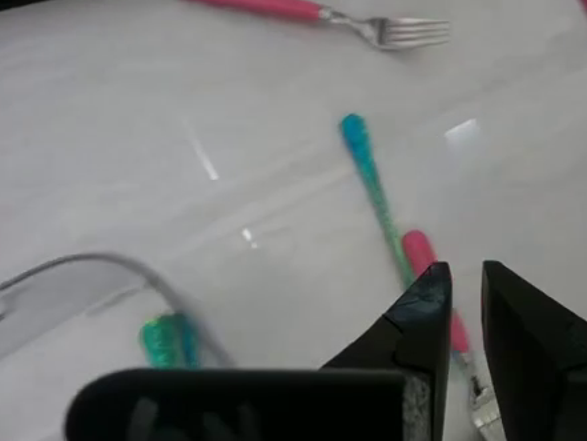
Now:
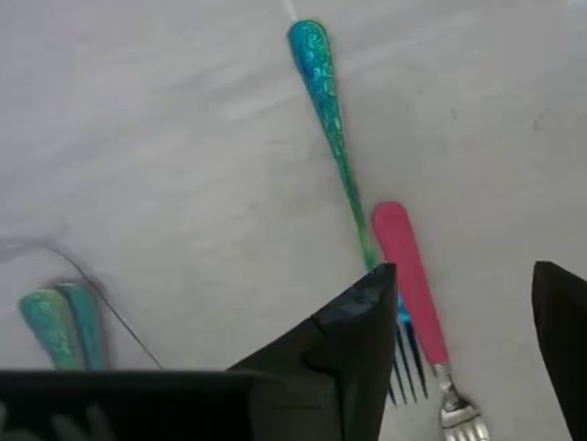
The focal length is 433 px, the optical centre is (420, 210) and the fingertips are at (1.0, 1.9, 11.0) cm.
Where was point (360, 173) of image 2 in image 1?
[393, 213]
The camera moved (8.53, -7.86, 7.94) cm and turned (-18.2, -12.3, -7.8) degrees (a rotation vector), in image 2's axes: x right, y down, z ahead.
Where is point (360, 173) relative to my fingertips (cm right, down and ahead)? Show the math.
Match in image 1: (393, 213)
Lens distortion: small
Without the rotation = (393, 213) rotated by (18.2, 12.3, 7.8) degrees = (498, 73)
Shift in x = 498 − 360 = 138 px
Pixels from centre = 498 − 420 = 78 px
Depth = (focal length × move right − pixels from centre × move ahead) / shift = (433 × 8.53 − 78 × 7.94) / 138 = (3693.49 − 619.32) / 138 = 3074.17 / 138 = 22.3 cm
Right of the camera = (x − centre x) × depth / focal length = (360 − 420) × 22.3 / 433 = -3.1 cm
Down from the camera = (y − centre y) × depth / focal length = (173 − 210) × 22.3 / 433 = -1.9 cm
From the fingertips = (right, down, depth) − fingertips = (-3.1, -1.9, 22.3) − (1.0, 1.9, 11.0) = (-4.1, -3.8, 11.3) cm
Would the fingertips close on that exact spot? no
